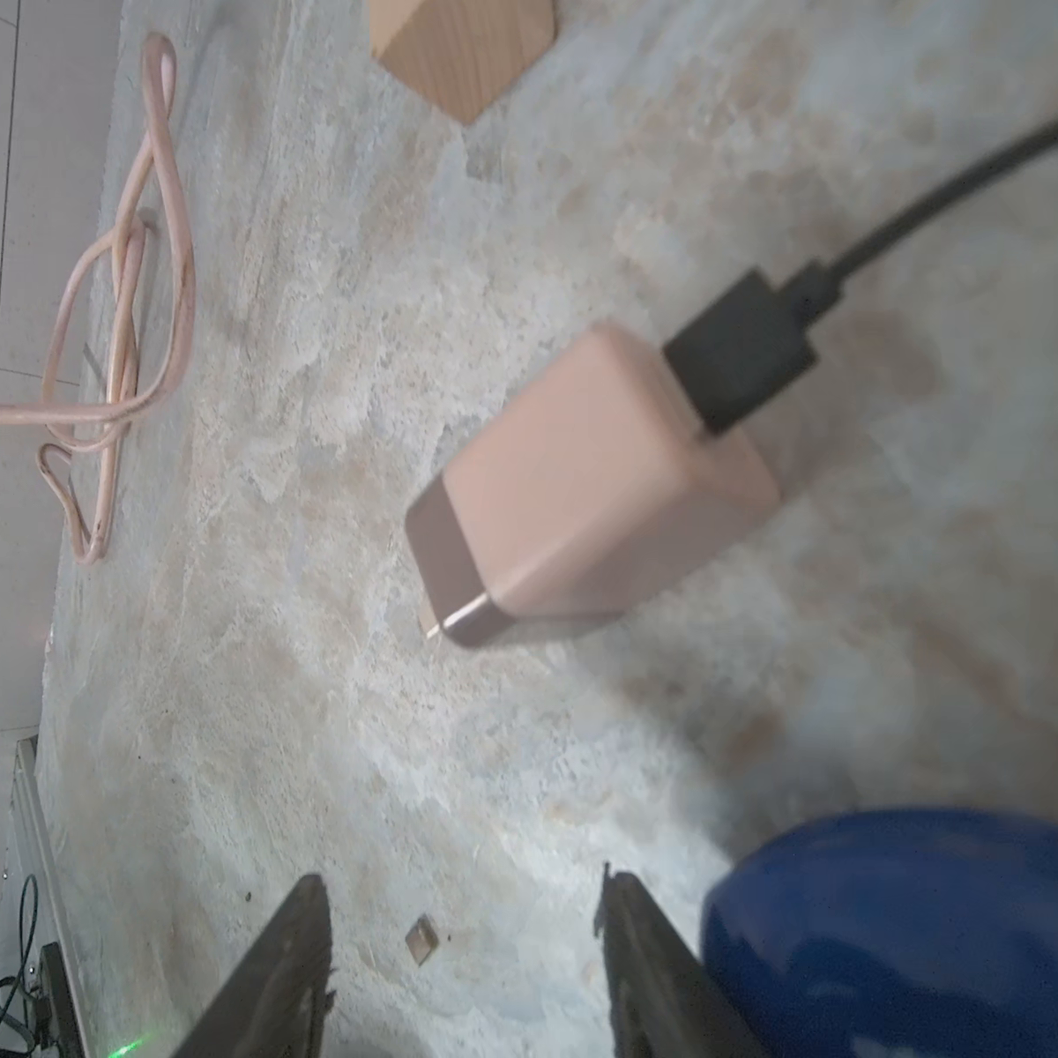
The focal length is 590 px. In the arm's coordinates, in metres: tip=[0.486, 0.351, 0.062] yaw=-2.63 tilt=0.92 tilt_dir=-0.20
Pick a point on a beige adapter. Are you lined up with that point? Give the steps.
Beige adapter: pixel (587, 476)
Spot straight below the gripper: (594, 839)
Gap right in the picture ≈ 0.028 m
Gap up in the picture ≈ 0.059 m
Picture right, in the arm's axes = (cos(yaw), sin(yaw)) = (cos(-2.63), sin(-2.63)) = (-0.872, -0.490)
Picture up, in the arm's axes = (-sin(yaw), cos(yaw)) = (0.490, -0.872)
Move = gap right × picture right + gap up × picture up = 0.028 × (-0.872, -0.490) + 0.059 × (0.490, -0.872) = (0.004, -0.065) m
New position = tip + move = (0.486, 0.351) + (0.004, -0.065) = (0.490, 0.286) m
Length of the move = √(0.004² + (-0.065)²) = 0.065 m
Lined up (within 0.02 m)? 0.065 ≥ 0.02, so no
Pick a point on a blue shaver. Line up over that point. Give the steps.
Blue shaver: pixel (970, 936)
Spot straight below the gripper: (594, 839)
Gap right in the picture ≈ 0.062 m
Gap up in the picture ≈ 0.012 m (as if seen from straight overhead; perspective puts the point's pixel below the landing spot)
Picture right, in the arm's axes = (cos(yaw), sin(yaw)) = (cos(-2.63), sin(-2.63)) = (-0.872, -0.490)
Picture up, in the arm's axes = (-sin(yaw), cos(yaw)) = (0.490, -0.872)
Move = gap right × picture right + gap up × picture up = 0.062 × (-0.872, -0.490) + 0.012 × (0.490, -0.872) = (-0.048, -0.041) m
New position = tip + move = (0.486, 0.351) + (-0.048, -0.041) = (0.438, 0.310) m
Length of the move = √((-0.048)² + (-0.041)²) = 0.063 m
Lined up before moving (within 0.02 m)? 0.063 ≥ 0.02, so no
